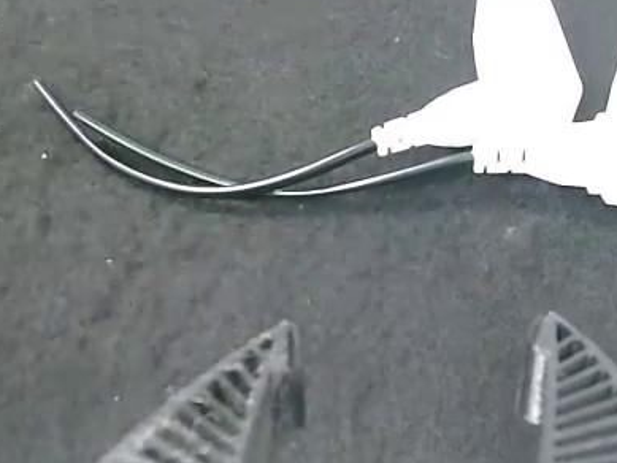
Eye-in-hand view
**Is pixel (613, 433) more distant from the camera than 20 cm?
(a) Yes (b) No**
b

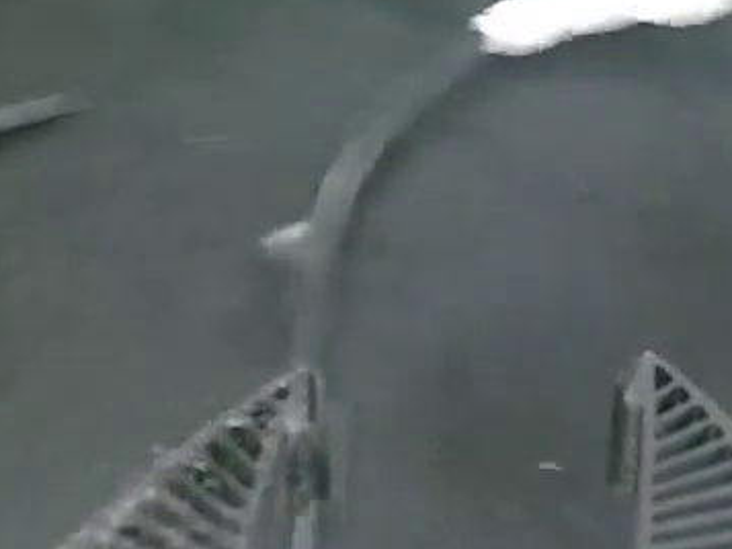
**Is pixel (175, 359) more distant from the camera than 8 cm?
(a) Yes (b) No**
a

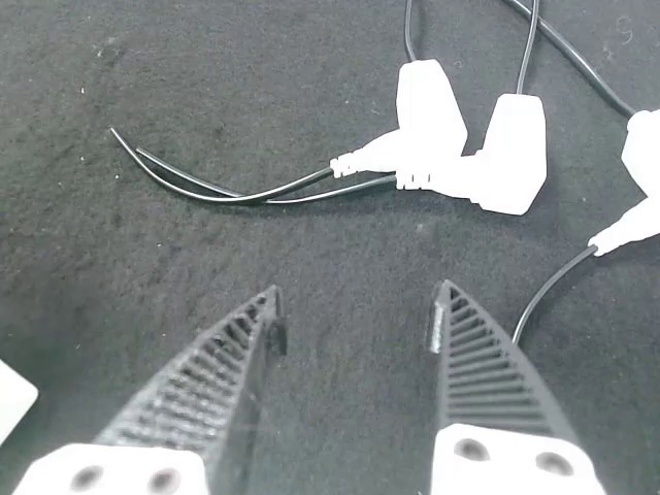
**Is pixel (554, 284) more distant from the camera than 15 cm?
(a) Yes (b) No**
a

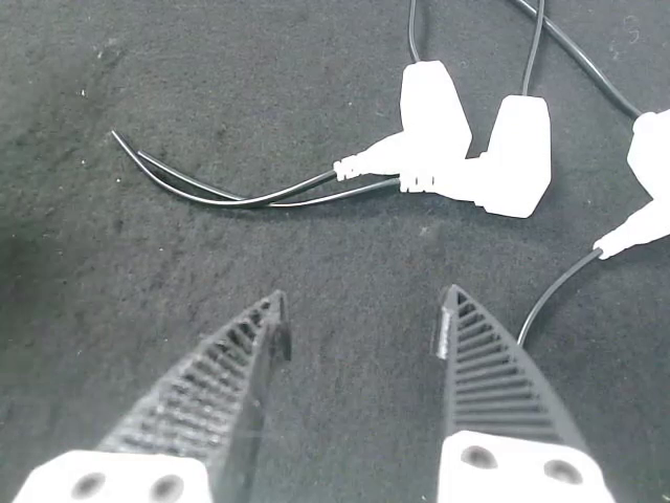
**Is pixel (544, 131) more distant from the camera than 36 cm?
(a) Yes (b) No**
b

